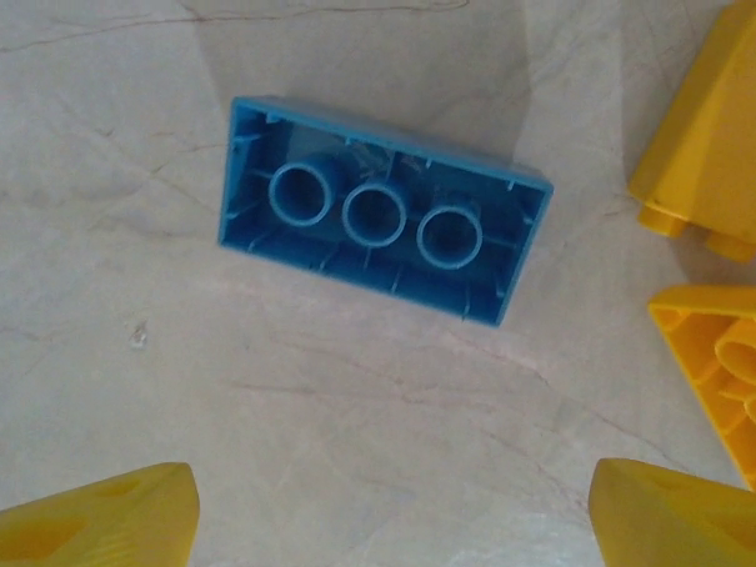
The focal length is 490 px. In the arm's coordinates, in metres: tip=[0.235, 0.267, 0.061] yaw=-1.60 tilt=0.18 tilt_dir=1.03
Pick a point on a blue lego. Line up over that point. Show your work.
Blue lego: at (305, 200)
Where the gripper would land: (417, 363)
Error right in the image ≈ -0.023 m
Error up in the image ≈ 0.047 m
Image right, in the arm's axes = (cos(yaw), sin(yaw)) = (cos(-1.60), sin(-1.60)) = (-0.029, -1.000)
Image up, in the arm's axes = (-sin(yaw), cos(yaw)) = (1.000, -0.029)
Move = error right * image right + error up * image up = -0.023 * (-0.029, -1.000) + 0.047 * (1.000, -0.029) = (0.048, 0.022) m
Goal = tip + move = (0.235, 0.267) + (0.048, 0.022) = (0.283, 0.289) m
Distance to move = sqrt(0.048^2 + 0.022^2) = 0.053 m
Lined up before moving (within 0.02 m)? 0.053 >= 0.02, so no
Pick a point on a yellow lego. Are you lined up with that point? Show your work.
Yellow lego: at (712, 171)
Where the gripper would land: (417, 363)
Error right in the image ≈ 0.057 m
Error up in the image ≈ 0.055 m
Image right, in the arm's axes = (cos(yaw), sin(yaw)) = (cos(-1.60), sin(-1.60)) = (-0.029, -1.000)
Image up, in the arm's axes = (-sin(yaw), cos(yaw)) = (1.000, -0.029)
Move = error right * image right + error up * image up = 0.057 * (-0.029, -1.000) + 0.055 * (1.000, -0.029) = (0.053, -0.059) m
Goal = tip + move = (0.235, 0.267) + (0.053, -0.059) = (0.288, 0.208) m
Distance to move = sqrt(0.053^2 + (-0.059)^2) = 0.079 m
Lined up (within 0.02 m)? 0.079 >= 0.02, so no
